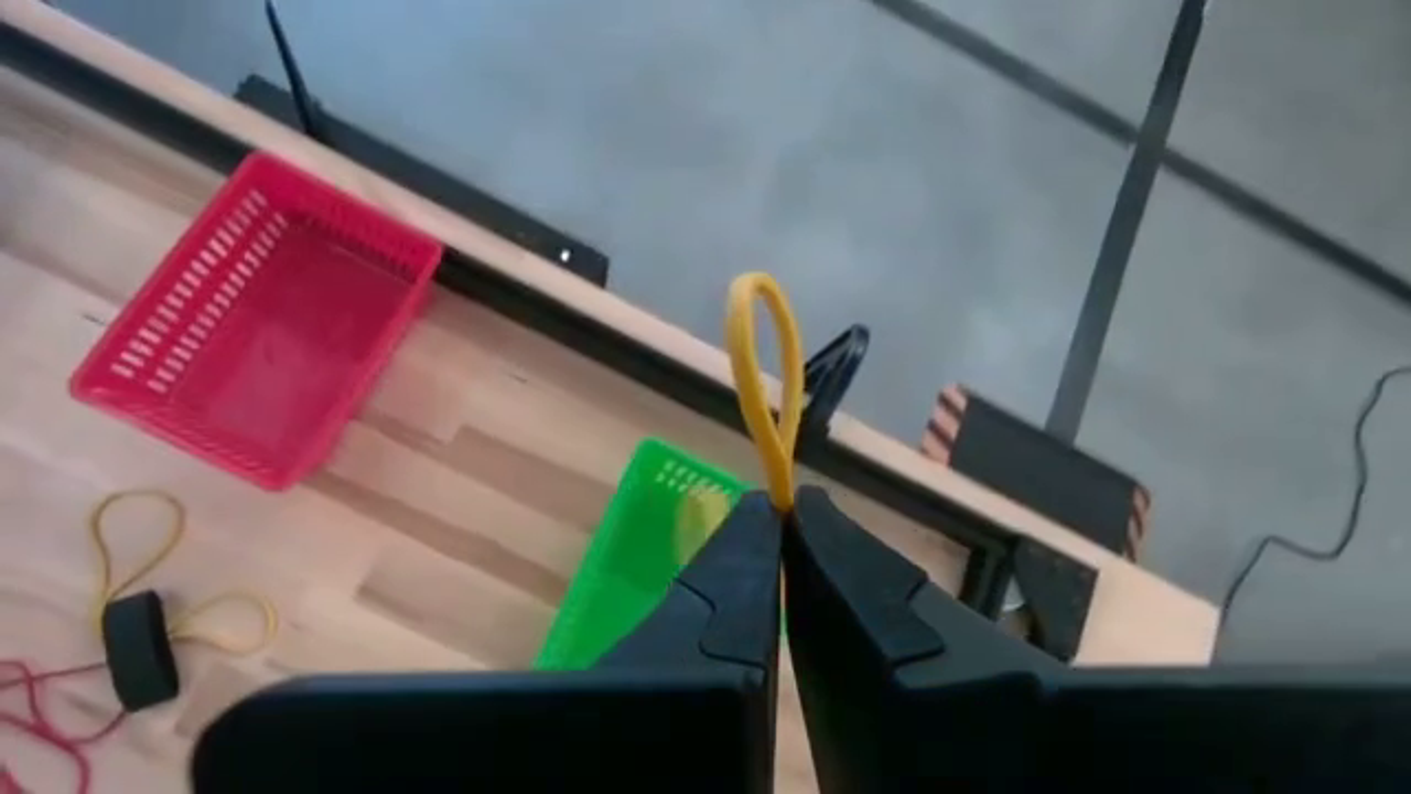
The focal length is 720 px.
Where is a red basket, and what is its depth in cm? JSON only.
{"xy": [237, 360], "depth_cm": 40.3}
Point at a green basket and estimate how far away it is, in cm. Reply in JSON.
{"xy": [629, 570], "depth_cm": 39.3}
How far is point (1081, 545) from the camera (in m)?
0.48
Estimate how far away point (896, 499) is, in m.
0.45
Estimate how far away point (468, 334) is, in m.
0.44
